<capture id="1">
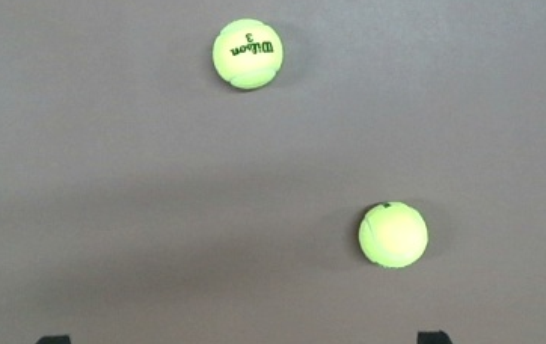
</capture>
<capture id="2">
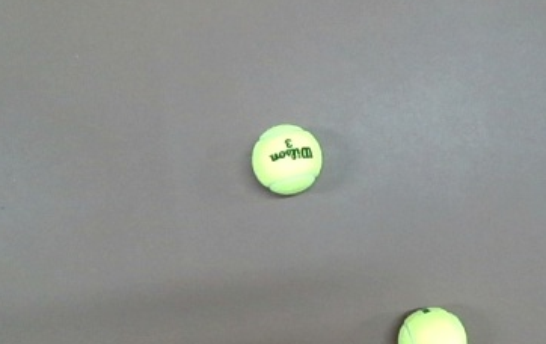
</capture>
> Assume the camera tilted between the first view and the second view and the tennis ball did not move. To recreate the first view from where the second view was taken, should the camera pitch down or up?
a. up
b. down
b
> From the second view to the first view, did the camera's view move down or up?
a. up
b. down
b
